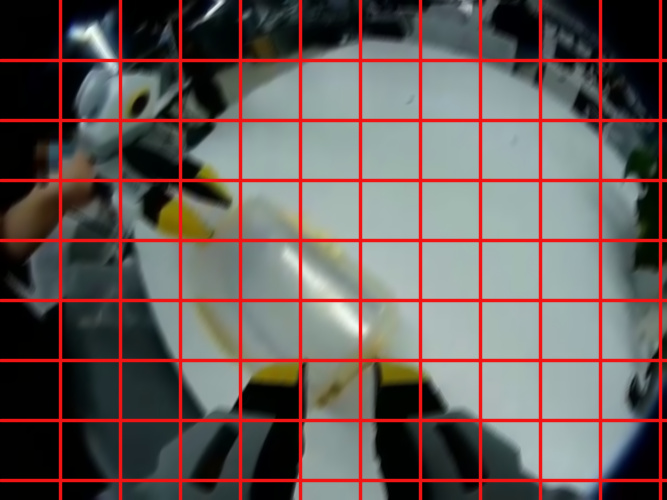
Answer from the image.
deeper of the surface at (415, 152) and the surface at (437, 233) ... the surface at (415, 152)
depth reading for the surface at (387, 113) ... 33.0 cm
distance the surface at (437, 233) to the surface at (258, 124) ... 41.9 cm
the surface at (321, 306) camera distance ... 21.8 cm
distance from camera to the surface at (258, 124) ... 39.8 cm
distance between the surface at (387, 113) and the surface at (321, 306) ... 34.5 cm
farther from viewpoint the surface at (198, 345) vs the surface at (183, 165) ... the surface at (198, 345)
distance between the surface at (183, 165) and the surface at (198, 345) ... 21.3 cm
